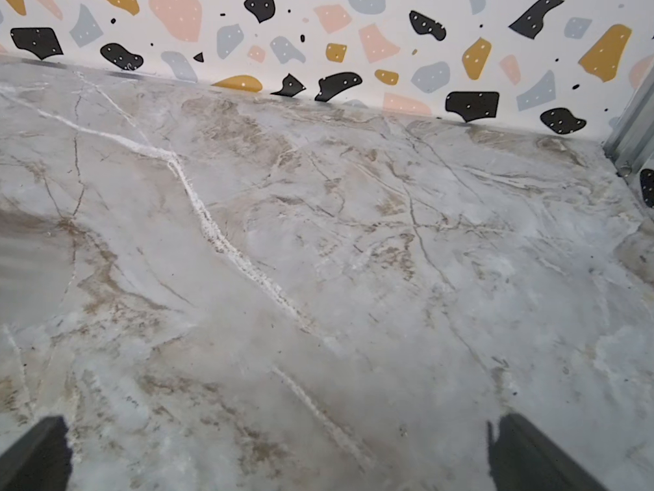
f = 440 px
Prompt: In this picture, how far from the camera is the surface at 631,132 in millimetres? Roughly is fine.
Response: 477

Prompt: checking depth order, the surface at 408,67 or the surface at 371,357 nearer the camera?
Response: surface at 371,357

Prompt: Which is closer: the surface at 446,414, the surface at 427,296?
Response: surface at 446,414

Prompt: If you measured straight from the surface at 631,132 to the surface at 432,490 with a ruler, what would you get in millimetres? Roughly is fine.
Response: 421

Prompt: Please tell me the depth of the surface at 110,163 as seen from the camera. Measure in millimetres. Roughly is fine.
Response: 341

